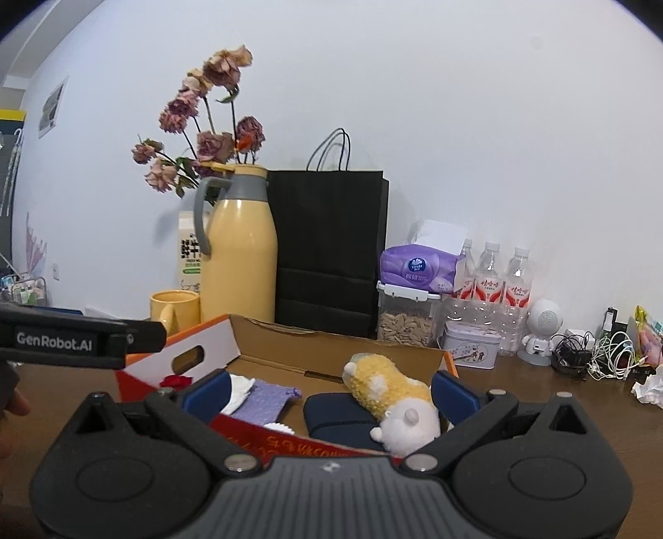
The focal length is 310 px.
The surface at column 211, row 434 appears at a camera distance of 2.6 in.
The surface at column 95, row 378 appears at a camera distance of 12.9 in.
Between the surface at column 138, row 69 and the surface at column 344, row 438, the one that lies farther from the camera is the surface at column 138, row 69.
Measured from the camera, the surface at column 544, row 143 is 19.3 in away.
